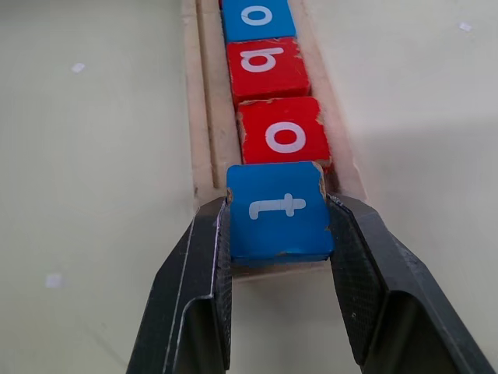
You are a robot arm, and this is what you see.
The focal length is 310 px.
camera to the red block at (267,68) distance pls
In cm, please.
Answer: around 12.9 centimetres
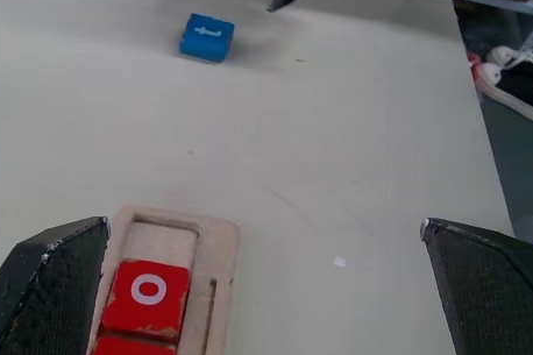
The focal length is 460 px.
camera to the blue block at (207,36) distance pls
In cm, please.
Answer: around 29.5 centimetres
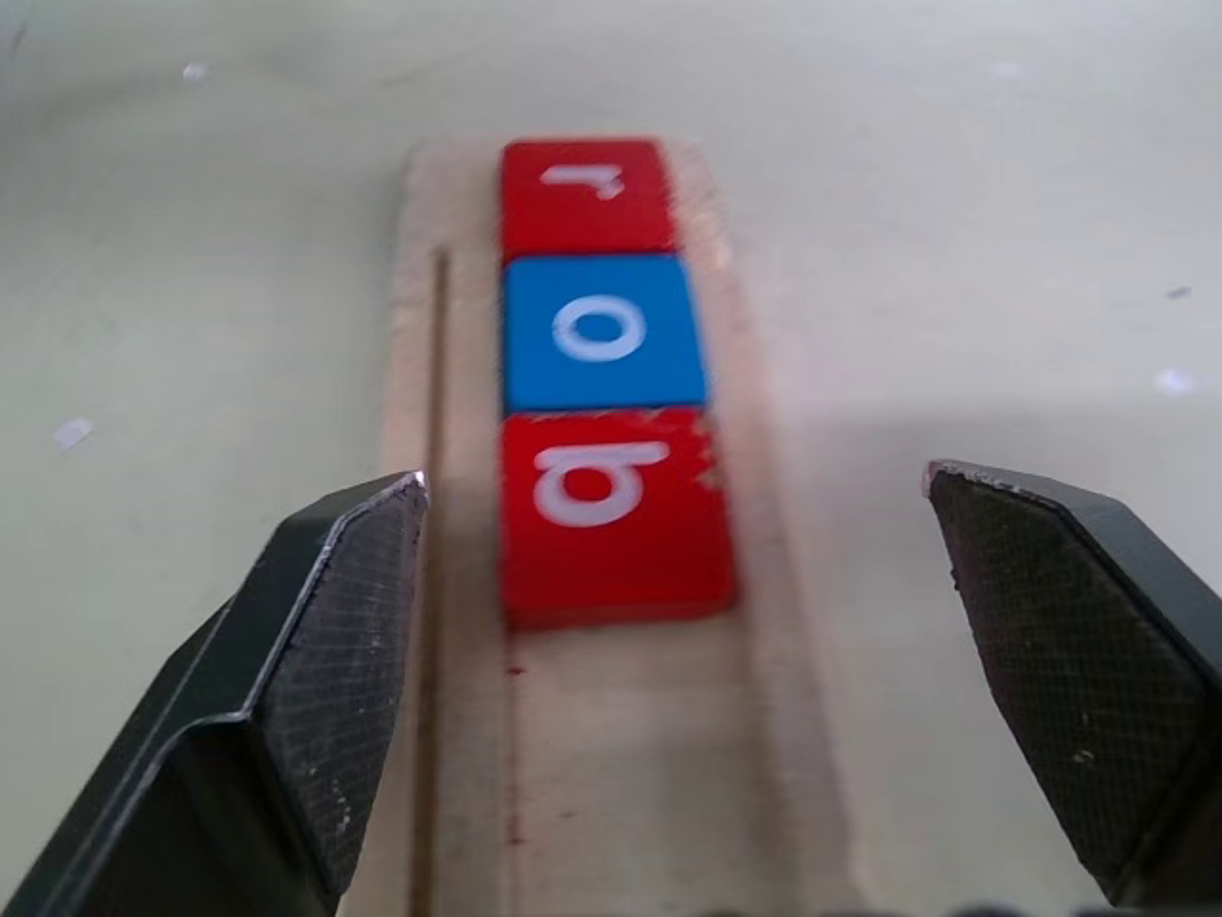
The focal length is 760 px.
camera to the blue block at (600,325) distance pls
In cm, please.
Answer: around 12.5 centimetres
